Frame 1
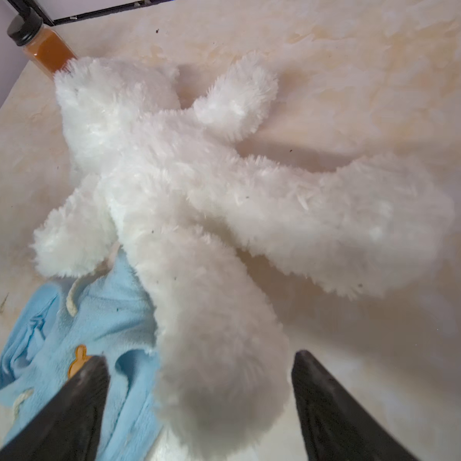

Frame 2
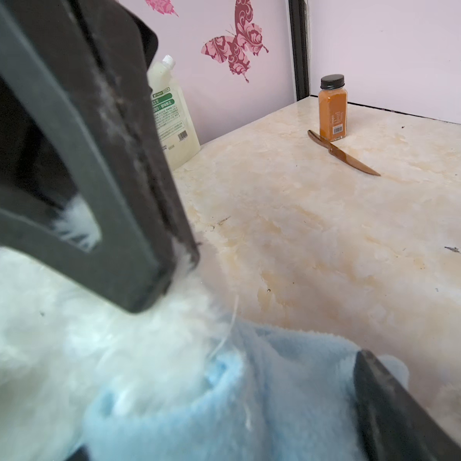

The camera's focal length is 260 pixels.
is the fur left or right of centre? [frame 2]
left
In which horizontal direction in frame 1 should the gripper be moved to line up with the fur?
right
